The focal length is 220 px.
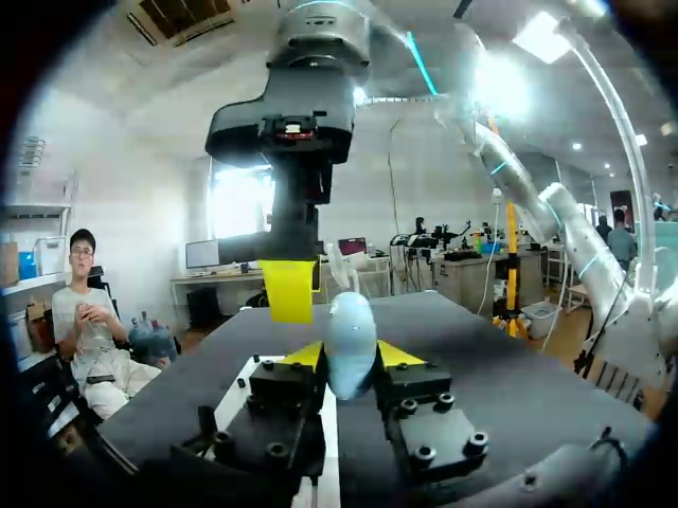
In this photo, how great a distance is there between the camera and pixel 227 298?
251.8cm

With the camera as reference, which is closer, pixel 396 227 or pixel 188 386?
pixel 188 386

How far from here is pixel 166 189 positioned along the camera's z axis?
2036 millimetres

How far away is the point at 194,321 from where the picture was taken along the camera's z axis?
7.694 feet

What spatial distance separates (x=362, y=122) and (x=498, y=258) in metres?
2.343

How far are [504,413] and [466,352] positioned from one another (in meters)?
0.160

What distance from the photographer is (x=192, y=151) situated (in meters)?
2.303

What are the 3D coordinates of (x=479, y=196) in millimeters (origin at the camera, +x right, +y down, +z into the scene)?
(1817, -874, 2643)

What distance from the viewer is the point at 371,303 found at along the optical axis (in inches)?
27.35

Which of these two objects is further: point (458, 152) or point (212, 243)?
point (458, 152)

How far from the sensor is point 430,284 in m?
2.152

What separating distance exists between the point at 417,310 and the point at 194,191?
337.4cm

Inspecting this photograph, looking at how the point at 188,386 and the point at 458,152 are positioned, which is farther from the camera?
the point at 458,152

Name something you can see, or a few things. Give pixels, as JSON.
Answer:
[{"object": "pale earbud case", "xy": [350, 337]}]

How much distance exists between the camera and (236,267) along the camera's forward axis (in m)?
2.304

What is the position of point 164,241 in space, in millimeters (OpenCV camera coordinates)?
(-2229, -207, 2014)

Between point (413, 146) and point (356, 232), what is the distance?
1427mm

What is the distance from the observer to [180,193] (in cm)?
231.5
